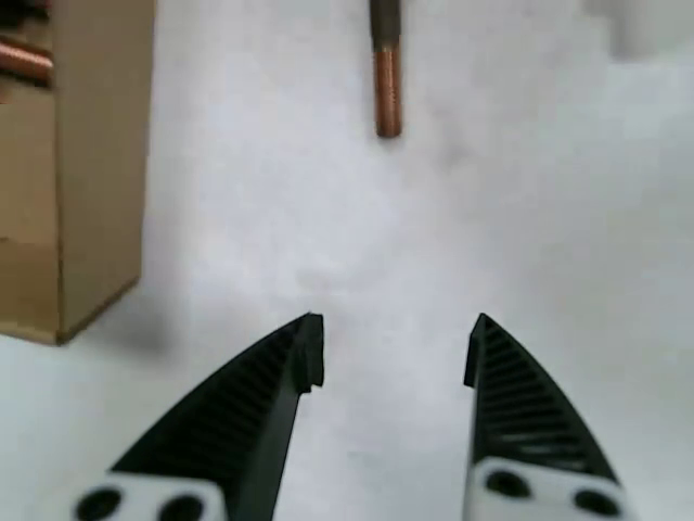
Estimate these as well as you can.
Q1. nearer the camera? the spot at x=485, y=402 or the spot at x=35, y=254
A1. the spot at x=485, y=402

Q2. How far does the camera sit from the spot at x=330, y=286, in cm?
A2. 19.3 cm

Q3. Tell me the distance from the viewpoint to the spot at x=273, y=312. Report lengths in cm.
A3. 19.8 cm

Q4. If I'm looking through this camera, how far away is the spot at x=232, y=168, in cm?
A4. 18.0 cm

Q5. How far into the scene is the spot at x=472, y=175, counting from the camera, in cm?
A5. 17.4 cm

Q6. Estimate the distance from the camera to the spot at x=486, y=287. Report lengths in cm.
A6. 18.8 cm

